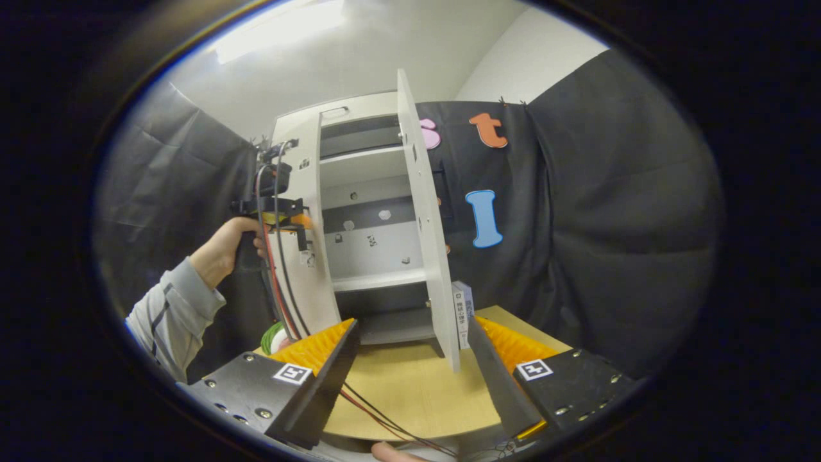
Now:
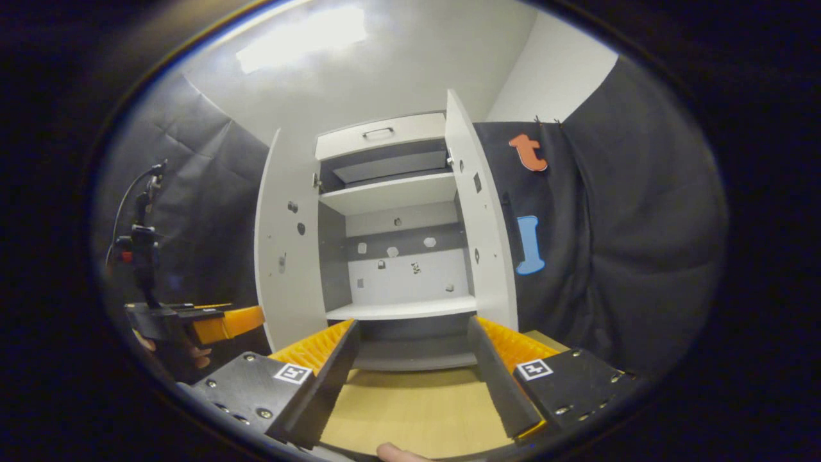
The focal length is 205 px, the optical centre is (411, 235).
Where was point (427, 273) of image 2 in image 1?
[383, 246]
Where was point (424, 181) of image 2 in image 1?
[374, 155]
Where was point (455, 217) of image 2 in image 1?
[408, 190]
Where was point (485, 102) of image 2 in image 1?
[455, 83]
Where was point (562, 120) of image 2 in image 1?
[528, 102]
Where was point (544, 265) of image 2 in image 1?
[502, 239]
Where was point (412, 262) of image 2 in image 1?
[368, 235]
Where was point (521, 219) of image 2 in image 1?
[474, 194]
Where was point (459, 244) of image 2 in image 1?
[412, 216]
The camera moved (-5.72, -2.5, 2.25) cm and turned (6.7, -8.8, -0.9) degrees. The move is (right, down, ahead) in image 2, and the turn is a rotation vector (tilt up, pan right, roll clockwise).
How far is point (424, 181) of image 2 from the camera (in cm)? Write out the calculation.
Match in image 1: (374, 155)
Lens distortion: too large to triangulate
Estimated depth: about 61.5 cm
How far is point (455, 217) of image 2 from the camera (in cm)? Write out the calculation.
Match in image 1: (408, 190)
Lens distortion: small
Without the rotation = (408, 190) rotated by (-6.7, 8.8, 0.9) degrees = (440, 215)
Disparity in x = 440 - 455 = -15 px
Pixels from centre = 440 - 411 = 29 px
Depth = (focal length * move right - pixels from centre * move ahead) / disparity = (205 * (-5.72) - 29 * 2.25) / (-15) = (-1172.6 - 65.25) / (-15) = -1237.85 / (-15) = 82.5 cm
